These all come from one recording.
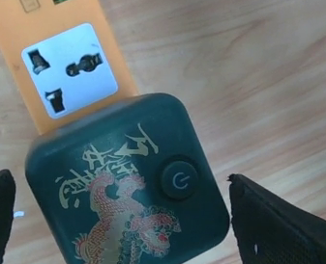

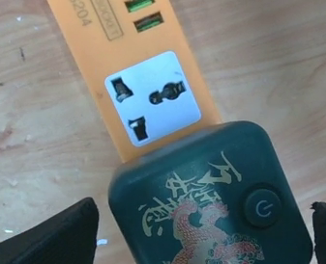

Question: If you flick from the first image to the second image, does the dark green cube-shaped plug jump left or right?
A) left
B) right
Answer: B) right

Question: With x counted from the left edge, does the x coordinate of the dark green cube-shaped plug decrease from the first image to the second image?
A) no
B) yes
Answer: A) no

